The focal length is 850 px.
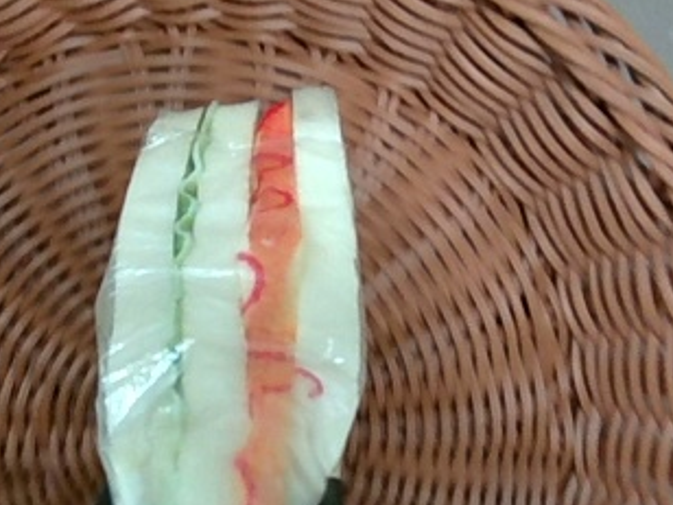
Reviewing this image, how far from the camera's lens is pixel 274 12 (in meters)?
0.218

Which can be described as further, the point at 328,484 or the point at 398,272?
the point at 398,272

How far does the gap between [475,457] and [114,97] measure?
0.143 m

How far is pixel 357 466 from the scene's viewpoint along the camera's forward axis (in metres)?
0.245

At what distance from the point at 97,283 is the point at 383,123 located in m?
0.091

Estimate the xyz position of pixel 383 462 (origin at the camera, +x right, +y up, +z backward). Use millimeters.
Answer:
(13, -60, -244)

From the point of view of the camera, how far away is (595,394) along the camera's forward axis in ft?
0.776

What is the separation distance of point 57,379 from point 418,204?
114 millimetres

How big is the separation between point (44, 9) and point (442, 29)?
0.331ft

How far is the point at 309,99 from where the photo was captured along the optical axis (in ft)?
0.594

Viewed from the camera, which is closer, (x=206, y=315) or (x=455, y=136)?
(x=206, y=315)

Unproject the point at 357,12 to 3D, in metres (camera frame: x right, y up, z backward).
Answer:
(0.005, 0.060, -0.212)

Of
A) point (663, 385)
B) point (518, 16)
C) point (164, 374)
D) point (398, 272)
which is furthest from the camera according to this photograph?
point (398, 272)

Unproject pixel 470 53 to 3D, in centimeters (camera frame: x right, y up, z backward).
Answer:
(3.2, 4.8, -20.6)

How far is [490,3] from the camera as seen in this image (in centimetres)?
19.1

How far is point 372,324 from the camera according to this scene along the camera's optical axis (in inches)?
9.39

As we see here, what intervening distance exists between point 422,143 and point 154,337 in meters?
0.109

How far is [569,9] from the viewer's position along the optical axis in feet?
0.613

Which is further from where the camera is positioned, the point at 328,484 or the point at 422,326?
the point at 422,326

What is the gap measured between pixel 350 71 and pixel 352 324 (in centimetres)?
9.5

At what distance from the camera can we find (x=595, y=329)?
0.233m

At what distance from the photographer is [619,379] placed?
228 mm

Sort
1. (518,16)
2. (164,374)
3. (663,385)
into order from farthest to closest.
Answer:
(663,385) → (518,16) → (164,374)
